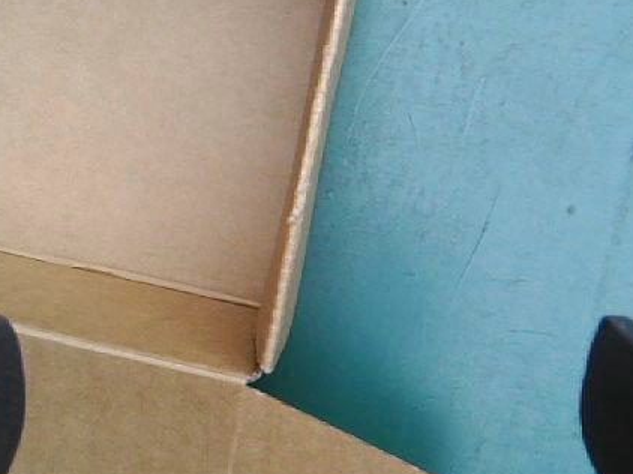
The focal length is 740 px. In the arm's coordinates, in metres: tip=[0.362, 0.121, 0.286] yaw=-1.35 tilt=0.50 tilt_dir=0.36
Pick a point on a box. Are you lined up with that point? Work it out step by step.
Box: pixel (75, 81)
Spot straight below the gripper: (326, 307)
Offset right in the image ≈ -0.114 m
Offset up in the image ≈ 0.098 m
Image right, in the arm's axes = (cos(yaw), sin(yaw)) = (cos(-1.35), sin(-1.35)) = (0.219, -0.976)
Image up, in the arm's axes = (-sin(yaw), cos(yaw)) = (0.976, 0.219)
Move = offset right · image right + offset up · image up = -0.114 · (0.219, -0.976) + 0.098 · (0.976, 0.219) = (0.071, 0.133) m
Target = tip + move = (0.362, 0.121) + (0.071, 0.133) = (0.433, 0.254) m
Length of the move = √(0.071² + 0.133²) = 0.151 m
Lined up (within 0.02 m)? 0.151 ≥ 0.02, so no
